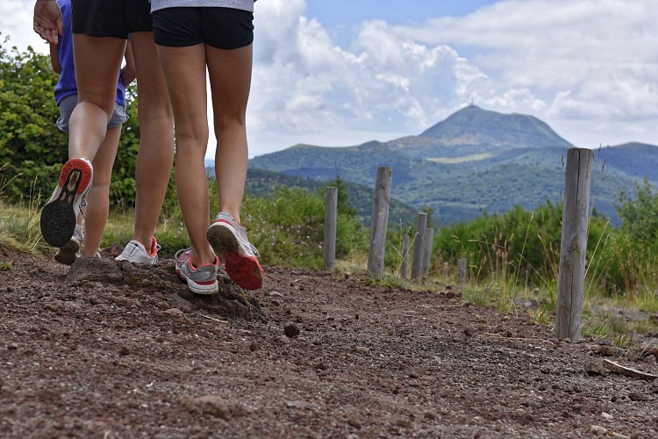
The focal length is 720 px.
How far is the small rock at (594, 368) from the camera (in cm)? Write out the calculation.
Opposite edges: (585, 368), (605, 368)
Actual size parallel to the image plane ≈ 9.7 cm
Size in the image = 605 - 585 = 20 px
Depth = focal length * actual size / size in the image = 720 * 9.7 / 20 = 349.2 cm
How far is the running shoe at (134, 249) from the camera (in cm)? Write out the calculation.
Opposite edges: (115, 258), (157, 260)
Actual size parallel to the image plane ≈ 22.5 cm
Size in the image = sqrt((157 - 115)^2 + (260 - 258)^2) = 42 px
Depth = focal length * actual size / size in the image = 720 * 22.5 / 42 = 385.7 cm
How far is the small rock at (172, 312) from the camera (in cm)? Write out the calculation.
Opposite edges: (164, 312), (183, 313)
Actual size parallel to the image plane ≈ 8.7 cm
Size in the image = sqrt((183 - 164)^2 + (313 - 312)^2) = 19 px
Depth = focal length * actual size / size in the image = 720 * 8.7 / 19 = 329.7 cm
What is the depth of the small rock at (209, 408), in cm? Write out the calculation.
Opposite edges: (183, 400), (230, 409)
Actual size parallel to the image plane ≈ 13.4 cm
Size in the image = sqrt((230 - 183)^2 + (409 - 400)^2) = 48 px
Depth = focal length * actual size / size in the image = 720 * 13.4 / 48 = 201.0 cm
